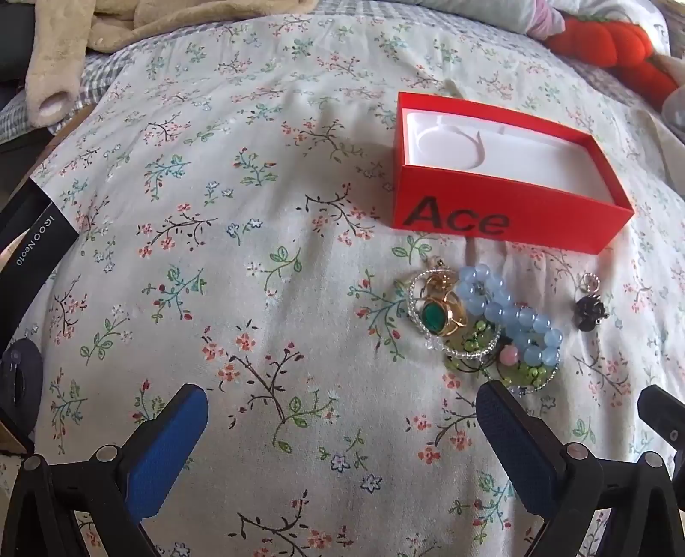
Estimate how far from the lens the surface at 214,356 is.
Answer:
157 millimetres
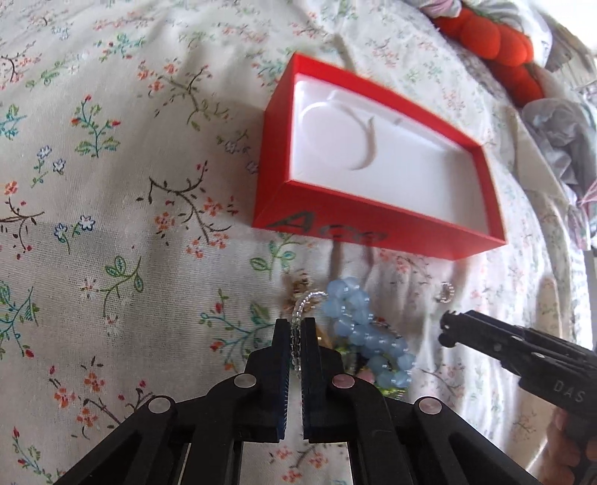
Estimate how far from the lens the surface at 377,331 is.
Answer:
160 millimetres
